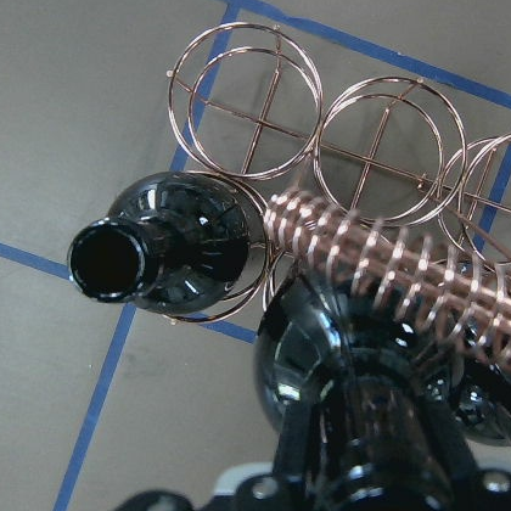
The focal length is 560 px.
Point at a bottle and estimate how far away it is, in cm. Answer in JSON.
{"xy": [168, 250], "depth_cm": 20.4}
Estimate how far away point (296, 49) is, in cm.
41.8
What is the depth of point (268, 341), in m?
0.189
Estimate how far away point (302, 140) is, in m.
0.425
